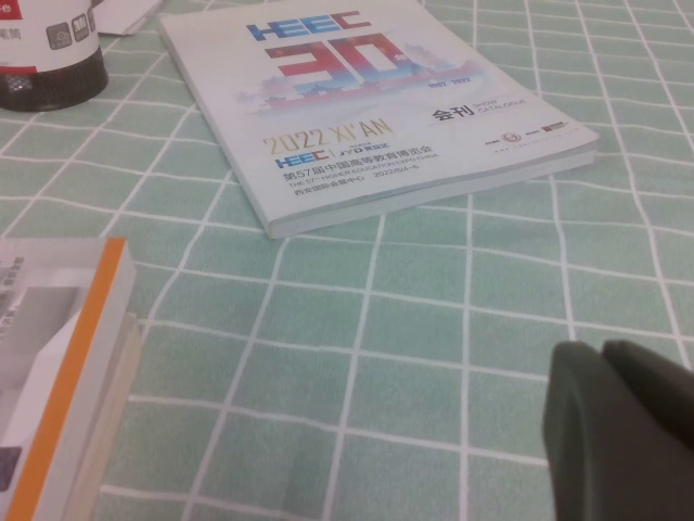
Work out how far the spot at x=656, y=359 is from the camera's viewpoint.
roughly 103 millimetres
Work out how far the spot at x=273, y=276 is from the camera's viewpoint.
roughly 323 millimetres
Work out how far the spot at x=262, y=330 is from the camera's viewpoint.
roughly 295 millimetres
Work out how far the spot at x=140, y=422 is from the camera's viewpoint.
roughly 256 millimetres
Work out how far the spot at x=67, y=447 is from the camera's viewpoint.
roughly 209 millimetres
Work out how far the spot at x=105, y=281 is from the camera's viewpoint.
roughly 256 millimetres
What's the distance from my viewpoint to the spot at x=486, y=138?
roughly 406 millimetres
